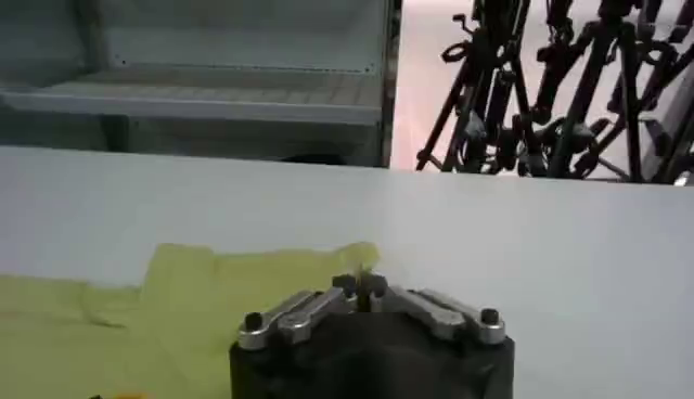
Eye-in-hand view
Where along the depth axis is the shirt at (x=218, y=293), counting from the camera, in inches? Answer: Looks like 8.6 in.
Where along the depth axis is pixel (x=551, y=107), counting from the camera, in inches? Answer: Looks like 34.3 in.
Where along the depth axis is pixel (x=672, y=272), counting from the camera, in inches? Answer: Looks like 9.6 in.
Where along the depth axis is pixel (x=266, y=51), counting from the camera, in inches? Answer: Looks like 42.9 in.
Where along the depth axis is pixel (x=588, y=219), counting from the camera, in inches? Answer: Looks like 11.9 in.
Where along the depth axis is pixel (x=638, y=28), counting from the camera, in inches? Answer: Looks like 34.7 in.
